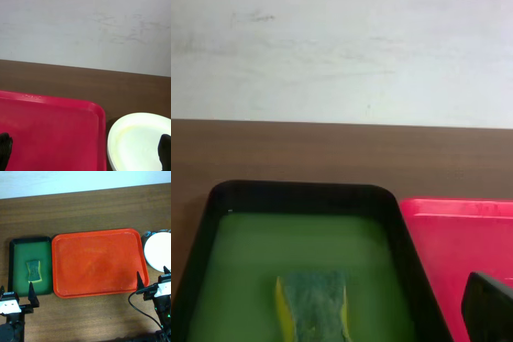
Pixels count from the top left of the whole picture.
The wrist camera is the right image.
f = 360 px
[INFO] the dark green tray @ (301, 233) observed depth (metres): 0.364
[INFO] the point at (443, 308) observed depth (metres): 0.312
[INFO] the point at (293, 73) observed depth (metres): 0.582
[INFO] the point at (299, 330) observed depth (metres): 0.242
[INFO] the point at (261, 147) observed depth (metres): 0.524
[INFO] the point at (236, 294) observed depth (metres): 0.288
